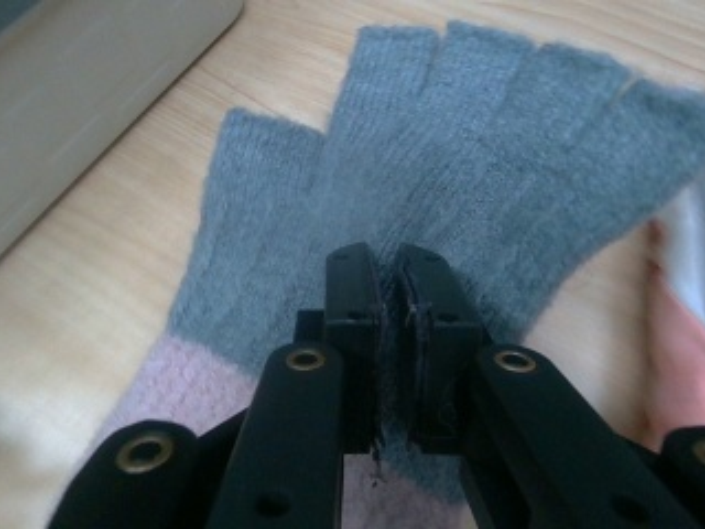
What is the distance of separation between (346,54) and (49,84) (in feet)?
0.443

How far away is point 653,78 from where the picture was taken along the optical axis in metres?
0.227

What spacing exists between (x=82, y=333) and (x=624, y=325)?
20.4 cm

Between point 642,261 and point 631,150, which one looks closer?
point 631,150

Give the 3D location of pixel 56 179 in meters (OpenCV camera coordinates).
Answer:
(-0.127, -0.036, 0.200)

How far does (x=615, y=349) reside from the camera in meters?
0.173

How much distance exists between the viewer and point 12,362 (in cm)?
17.8

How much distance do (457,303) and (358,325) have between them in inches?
0.68

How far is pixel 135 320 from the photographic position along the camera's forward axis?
0.604 ft

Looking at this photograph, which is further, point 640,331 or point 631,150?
point 640,331

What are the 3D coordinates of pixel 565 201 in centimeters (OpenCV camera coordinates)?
(5.4, -1.6, 12.4)

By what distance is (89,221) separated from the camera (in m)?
0.204

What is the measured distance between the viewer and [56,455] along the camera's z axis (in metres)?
0.163

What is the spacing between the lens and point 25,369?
0.177 m

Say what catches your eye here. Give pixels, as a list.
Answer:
- grey glove [441,166]

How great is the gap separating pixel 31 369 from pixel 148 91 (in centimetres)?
13.2

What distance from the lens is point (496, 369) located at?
0.069 meters

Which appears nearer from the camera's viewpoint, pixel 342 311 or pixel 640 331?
pixel 342 311
